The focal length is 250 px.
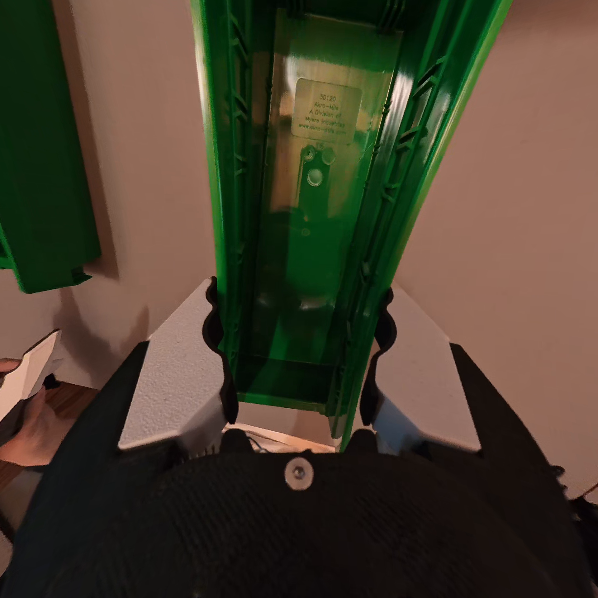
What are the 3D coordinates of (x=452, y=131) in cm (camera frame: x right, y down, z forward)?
(5.5, -6.0, 9.0)

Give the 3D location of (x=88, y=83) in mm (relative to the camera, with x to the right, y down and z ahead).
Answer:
(-200, -204, 238)

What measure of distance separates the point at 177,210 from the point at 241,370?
0.197 meters

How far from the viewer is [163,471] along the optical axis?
53 mm

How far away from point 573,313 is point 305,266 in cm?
32.4

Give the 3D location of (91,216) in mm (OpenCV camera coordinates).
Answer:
(-241, -95, 291)

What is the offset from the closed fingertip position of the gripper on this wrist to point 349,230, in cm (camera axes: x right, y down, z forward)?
(3.7, -3.6, 3.1)

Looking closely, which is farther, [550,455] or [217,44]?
[550,455]

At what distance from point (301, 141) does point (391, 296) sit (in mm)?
120

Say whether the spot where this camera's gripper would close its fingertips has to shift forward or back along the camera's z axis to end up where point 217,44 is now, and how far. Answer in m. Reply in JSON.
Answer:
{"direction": "back", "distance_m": 0.059}

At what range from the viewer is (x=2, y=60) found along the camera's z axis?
0.187 meters

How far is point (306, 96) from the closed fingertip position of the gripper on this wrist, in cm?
11.0

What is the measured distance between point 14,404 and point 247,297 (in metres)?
0.239

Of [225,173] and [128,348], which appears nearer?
[225,173]

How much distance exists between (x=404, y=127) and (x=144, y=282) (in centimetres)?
33.2

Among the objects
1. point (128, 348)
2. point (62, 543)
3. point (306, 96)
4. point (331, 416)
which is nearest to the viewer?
point (62, 543)

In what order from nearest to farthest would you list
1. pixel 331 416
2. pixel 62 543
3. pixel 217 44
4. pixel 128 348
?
pixel 62 543
pixel 217 44
pixel 331 416
pixel 128 348

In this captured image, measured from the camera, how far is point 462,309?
299 mm

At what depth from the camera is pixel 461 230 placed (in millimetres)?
260

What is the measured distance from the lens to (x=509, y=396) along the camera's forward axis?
13.70 inches

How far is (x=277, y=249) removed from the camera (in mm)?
191

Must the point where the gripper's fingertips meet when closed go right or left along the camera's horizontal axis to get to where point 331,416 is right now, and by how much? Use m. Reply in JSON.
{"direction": "right", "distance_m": 0.024}

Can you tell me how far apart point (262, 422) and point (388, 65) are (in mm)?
459

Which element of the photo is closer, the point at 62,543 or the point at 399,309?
the point at 62,543

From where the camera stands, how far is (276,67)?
0.491ft

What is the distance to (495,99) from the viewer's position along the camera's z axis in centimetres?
21.2

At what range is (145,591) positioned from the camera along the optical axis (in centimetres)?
3.7
